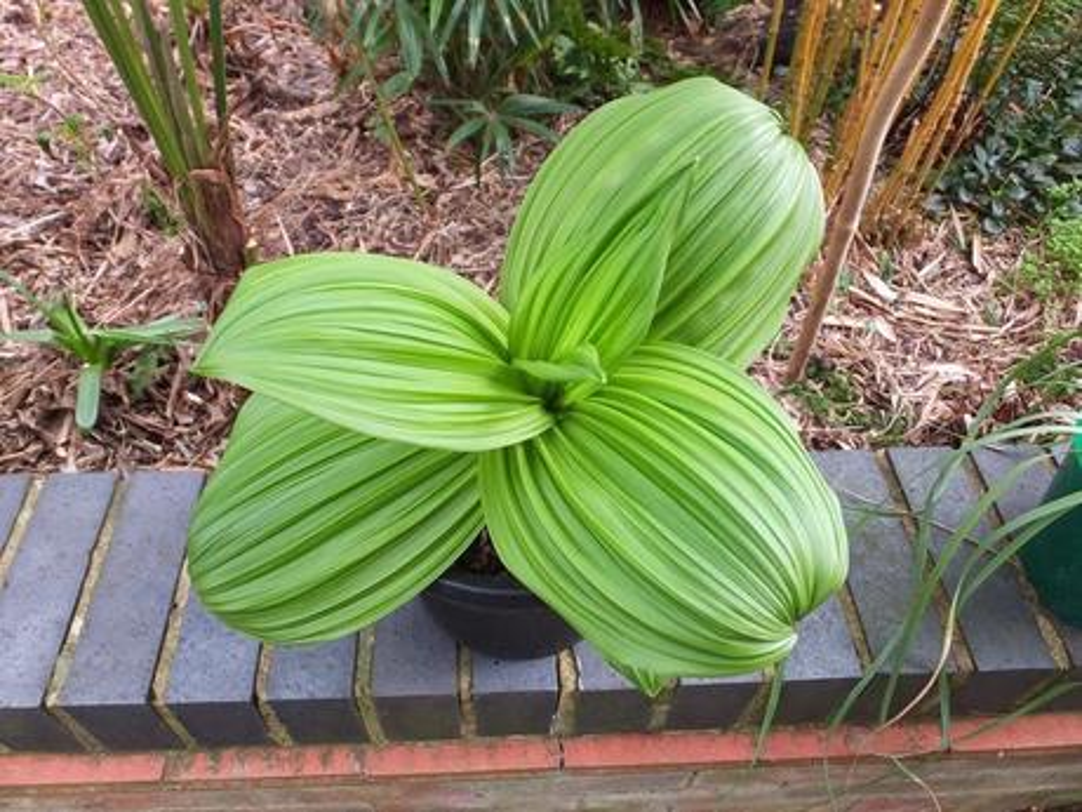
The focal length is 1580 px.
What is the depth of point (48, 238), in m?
2.126
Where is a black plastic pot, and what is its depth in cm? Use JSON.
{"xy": [497, 615], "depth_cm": 151.0}
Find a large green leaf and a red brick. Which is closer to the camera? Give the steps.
Large green leaf: pixel (669, 518), depth ≈ 127.2 cm
Red brick: pixel (266, 763), depth ≈ 173.3 cm
Comparison: 127.2 < 173.3
Closer: large green leaf
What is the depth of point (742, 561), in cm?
125.3
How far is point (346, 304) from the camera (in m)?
1.313
